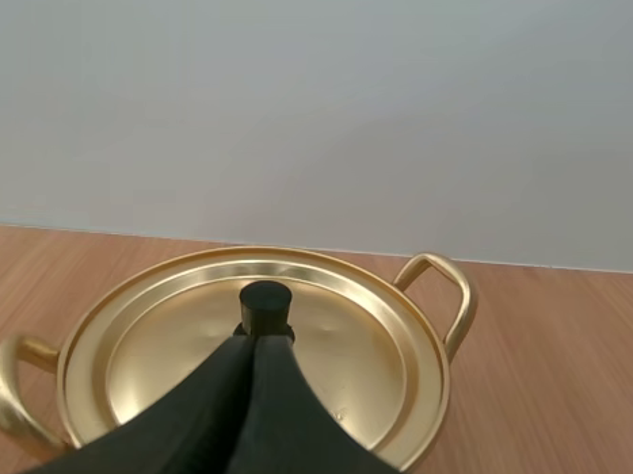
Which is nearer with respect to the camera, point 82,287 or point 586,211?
point 82,287

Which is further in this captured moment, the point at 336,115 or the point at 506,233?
the point at 506,233

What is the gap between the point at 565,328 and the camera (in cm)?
38.4

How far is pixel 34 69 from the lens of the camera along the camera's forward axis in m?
0.385

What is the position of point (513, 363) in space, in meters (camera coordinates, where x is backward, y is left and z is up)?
(-0.346, -0.129, -0.083)

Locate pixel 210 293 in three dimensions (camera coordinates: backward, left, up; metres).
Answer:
(-0.259, 0.052, -0.027)

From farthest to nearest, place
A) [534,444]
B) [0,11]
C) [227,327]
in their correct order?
[0,11] > [534,444] > [227,327]

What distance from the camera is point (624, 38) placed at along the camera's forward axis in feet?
1.197

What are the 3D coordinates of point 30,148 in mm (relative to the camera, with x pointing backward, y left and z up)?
(-418, 229, 71)

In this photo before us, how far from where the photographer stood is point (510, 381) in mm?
332

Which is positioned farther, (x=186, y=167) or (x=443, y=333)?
(x=186, y=167)

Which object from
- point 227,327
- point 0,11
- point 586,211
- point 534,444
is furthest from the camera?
point 586,211

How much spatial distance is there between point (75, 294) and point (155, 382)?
197 mm

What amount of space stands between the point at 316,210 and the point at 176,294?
20.4cm

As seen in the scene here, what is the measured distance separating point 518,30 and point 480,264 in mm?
191

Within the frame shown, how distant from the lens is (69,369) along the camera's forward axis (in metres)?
0.199

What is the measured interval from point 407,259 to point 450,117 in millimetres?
124

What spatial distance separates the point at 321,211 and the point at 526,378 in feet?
0.657

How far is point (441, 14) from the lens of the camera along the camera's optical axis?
35.9 cm

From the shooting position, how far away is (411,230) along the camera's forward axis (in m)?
0.448

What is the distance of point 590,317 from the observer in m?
0.399

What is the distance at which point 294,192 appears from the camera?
0.433 m

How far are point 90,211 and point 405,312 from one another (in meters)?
0.307
